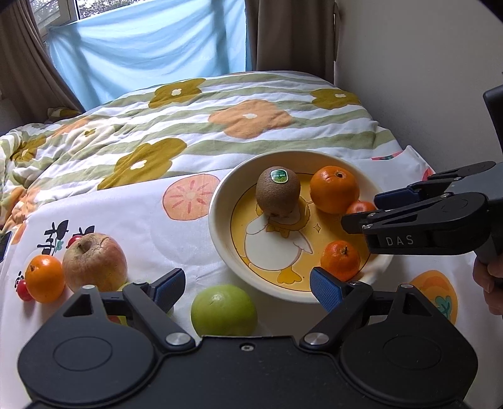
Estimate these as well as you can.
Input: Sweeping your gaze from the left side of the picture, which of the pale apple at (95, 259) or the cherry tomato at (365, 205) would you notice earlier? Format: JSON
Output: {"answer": "the pale apple"}
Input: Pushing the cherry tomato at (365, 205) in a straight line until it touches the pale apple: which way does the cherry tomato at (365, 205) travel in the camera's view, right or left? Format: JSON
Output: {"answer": "left"}
